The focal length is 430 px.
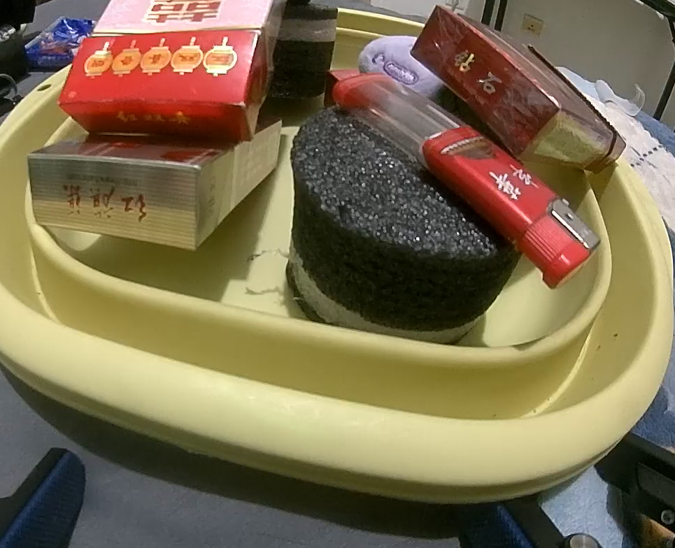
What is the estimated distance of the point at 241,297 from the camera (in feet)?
0.414

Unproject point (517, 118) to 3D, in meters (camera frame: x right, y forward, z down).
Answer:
(0.049, 0.102, -0.042)

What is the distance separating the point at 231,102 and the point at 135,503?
0.101m

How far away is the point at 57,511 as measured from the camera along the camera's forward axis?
0.070 m

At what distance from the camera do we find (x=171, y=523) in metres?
0.084

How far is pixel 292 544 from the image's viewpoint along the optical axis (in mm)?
87

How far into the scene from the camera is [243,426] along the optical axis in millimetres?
65

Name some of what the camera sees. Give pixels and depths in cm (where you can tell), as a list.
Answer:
- black foam cylinder (394, 248)
- dark red pack (512, 80): 10.1 cm
- red lantern-print carton (169, 74): 9.5 cm
- red lighter (499, 185): 9.1 cm
- yellow basin (338, 430): 6.7 cm
- silver carton (127, 203): 9.5 cm

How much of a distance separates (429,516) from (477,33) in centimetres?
13.2

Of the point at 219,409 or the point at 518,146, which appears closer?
the point at 219,409

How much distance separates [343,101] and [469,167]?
3.8 cm

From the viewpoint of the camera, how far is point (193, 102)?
9.4cm

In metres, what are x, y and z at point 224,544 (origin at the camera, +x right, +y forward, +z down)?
(-0.025, 0.084, 0.064)

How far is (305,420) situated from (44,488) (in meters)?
0.061

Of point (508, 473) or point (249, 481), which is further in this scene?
point (249, 481)

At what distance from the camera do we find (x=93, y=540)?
0.075 metres

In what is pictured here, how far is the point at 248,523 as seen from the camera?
0.291 ft

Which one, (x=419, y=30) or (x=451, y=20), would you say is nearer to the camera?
(x=451, y=20)
